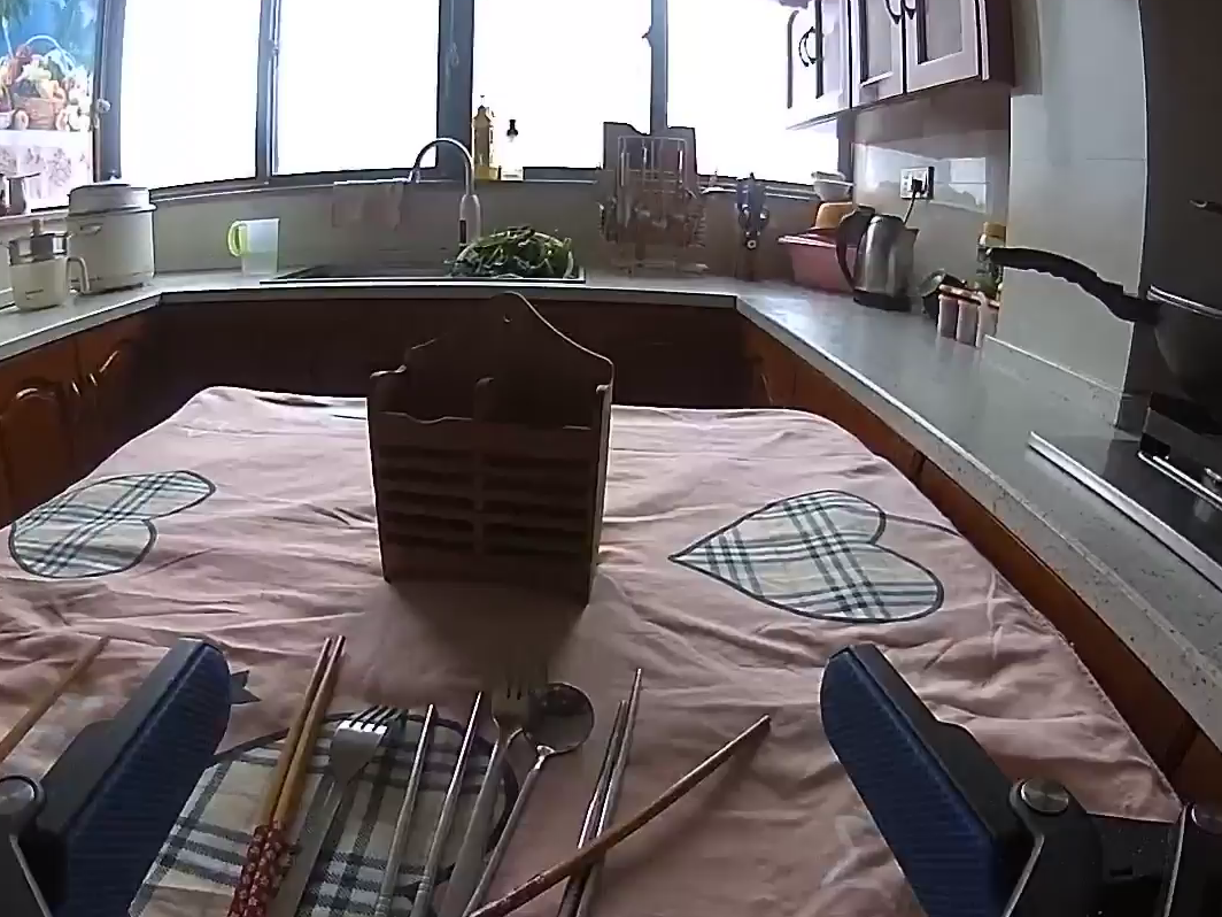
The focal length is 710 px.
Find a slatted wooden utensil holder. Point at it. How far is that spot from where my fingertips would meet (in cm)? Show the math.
Where the fingertips would meet: at (528, 635), depth ≈ 12.9 cm
Slatted wooden utensil holder: at (492, 426), depth ≈ 42.4 cm
Forward = object depth - fingertip depth = 42.4 - 12.9 = 29.5 cm
Right of the fingertips ≈ -2.0 cm
Down from the fingertips ≈ -4.5 cm
Total distance = √(forward² + right² + down²) = √(29.5² + (-2.0)² + (-4.5)²) = 29.9 cm
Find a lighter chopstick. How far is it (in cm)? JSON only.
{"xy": [600, 847], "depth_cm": 25.3}
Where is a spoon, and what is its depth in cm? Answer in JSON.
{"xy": [562, 717], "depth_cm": 31.8}
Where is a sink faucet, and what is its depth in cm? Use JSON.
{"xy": [472, 203], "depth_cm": 193.0}
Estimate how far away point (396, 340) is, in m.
1.631
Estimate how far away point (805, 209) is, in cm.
192.4
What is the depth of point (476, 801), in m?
0.286
